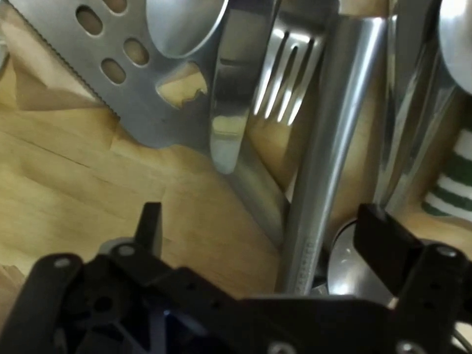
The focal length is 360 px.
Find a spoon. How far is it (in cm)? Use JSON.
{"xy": [187, 24], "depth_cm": 17.0}
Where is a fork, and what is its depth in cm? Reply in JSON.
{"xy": [305, 22], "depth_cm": 17.0}
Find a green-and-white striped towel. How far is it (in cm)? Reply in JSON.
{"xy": [469, 182], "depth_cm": 17.5}
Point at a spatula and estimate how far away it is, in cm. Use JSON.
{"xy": [154, 118], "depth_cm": 20.7}
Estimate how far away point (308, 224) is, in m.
0.203
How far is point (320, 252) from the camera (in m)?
0.223
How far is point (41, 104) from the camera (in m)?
0.213
